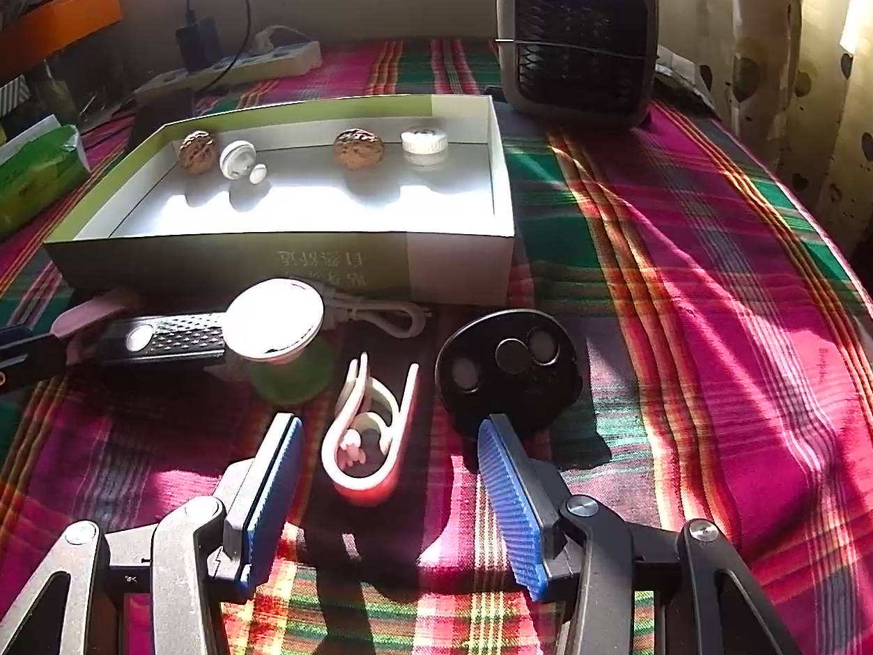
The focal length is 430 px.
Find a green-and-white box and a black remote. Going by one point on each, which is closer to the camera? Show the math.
Green-and-white box: at (164, 240), depth: about 16.4 cm
Black remote: at (512, 363), depth: about 12.3 cm
Compare the depths: 12.3 < 16.4
Answer: black remote
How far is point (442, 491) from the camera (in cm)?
12.3
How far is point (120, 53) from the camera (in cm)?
51.2
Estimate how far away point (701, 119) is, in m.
0.305
